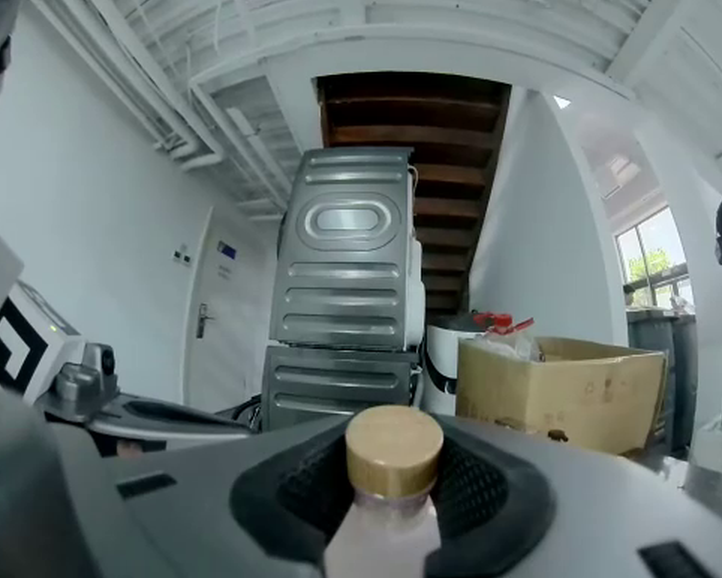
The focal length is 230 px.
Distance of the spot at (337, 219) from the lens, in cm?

Approximately 83.1 centimeters.

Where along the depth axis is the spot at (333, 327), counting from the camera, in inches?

The depth is 29.1 inches.

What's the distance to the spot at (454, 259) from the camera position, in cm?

It's 207.0 centimeters away.

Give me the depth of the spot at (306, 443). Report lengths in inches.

Estimated at 2.9 inches.

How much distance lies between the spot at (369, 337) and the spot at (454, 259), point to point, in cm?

approx 167.7 centimeters

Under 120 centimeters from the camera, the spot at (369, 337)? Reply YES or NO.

YES

